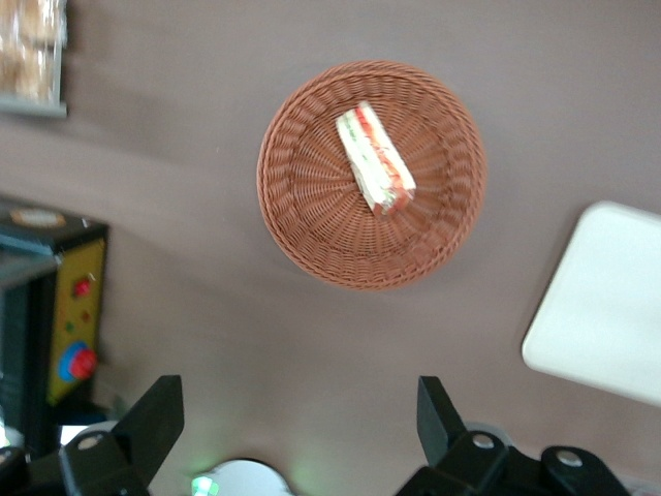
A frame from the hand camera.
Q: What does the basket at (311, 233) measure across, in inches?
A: 11.5 inches
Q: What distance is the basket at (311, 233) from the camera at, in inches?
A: 22.8 inches
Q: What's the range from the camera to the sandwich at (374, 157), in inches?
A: 18.5 inches
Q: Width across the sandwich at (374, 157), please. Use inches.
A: 2.2 inches
